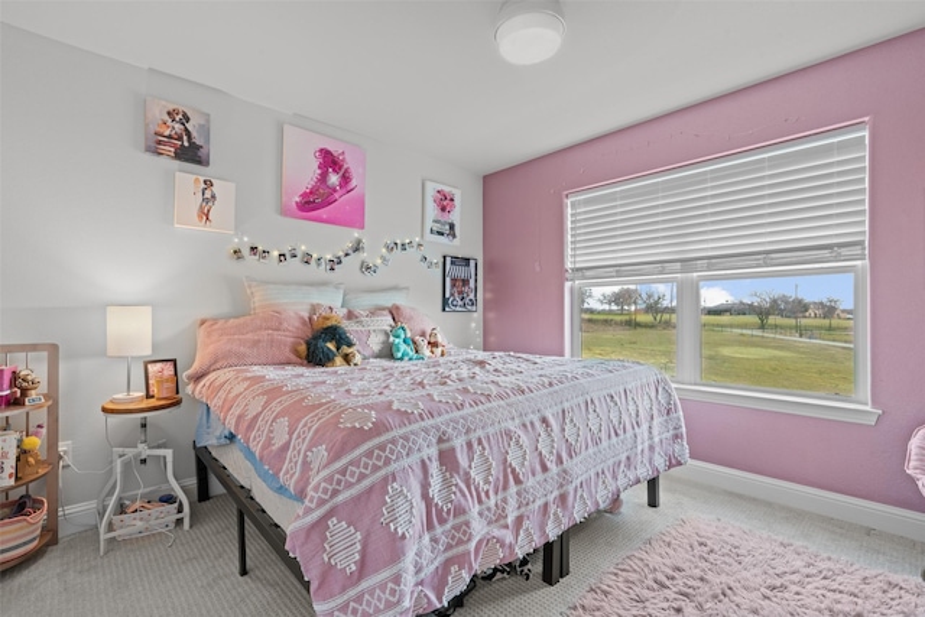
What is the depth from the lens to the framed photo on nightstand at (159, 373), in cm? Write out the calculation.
Edges: (161, 359), (161, 398)
True size parallel to the image plane ~ 21.3 cm
Size in the image = 398 - 359 = 39 px
Focal length ~ 420 px
Depth = focal length * true size / size in the image = 420 * 21.3 / 39 = 229.4 cm
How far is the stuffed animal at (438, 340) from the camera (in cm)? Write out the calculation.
Edges: (432, 328), (440, 357)
True size parallel to the image plane ~ 21.6 cm
Size in the image = sqrt((440 - 432)**2 + (357 - 328)**2) = 30 px
Depth = focal length * true size / size in the image = 420 * 21.6 / 30 = 302.4 cm
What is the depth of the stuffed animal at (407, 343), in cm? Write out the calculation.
Edges: (395, 324), (416, 360)
True size parallel to the image plane ~ 26.4 cm
Size in the image = sqrt((416 - 395)**2 + (360 - 324)**2) = 42 px
Depth = focal length * true size / size in the image = 420 * 26.4 / 42 = 264.0 cm
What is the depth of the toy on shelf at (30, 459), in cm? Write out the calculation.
Edges: (30, 435), (28, 477)
True size parallel to the image plane ~ 18.9 cm
Size in the image = sqrt((30 - 28)**2 + (477 - 435)**2) = 42 px
Depth = focal length * true size / size in the image = 420 * 18.9 / 42 = 189.0 cm
